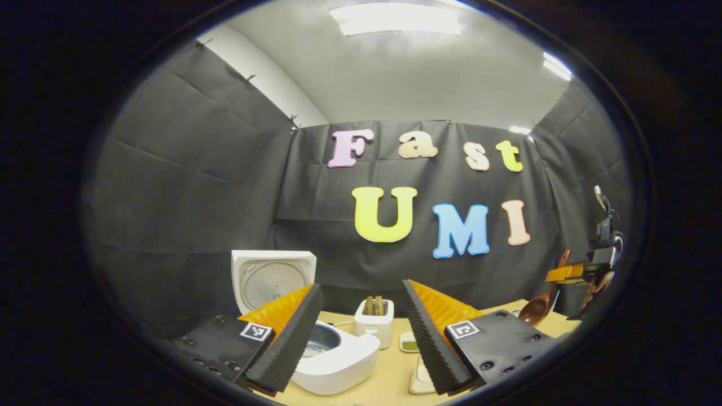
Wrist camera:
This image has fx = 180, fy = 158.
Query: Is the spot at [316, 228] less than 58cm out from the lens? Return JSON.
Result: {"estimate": false}
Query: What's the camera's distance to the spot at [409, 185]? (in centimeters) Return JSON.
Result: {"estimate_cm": 101.7}
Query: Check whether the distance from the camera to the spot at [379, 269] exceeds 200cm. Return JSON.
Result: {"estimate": false}
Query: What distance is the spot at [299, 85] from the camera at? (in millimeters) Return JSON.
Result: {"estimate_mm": 2267}
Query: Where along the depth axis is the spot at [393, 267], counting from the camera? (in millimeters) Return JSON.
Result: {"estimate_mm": 899}
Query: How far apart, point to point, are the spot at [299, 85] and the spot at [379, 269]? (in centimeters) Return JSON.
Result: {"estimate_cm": 322.9}
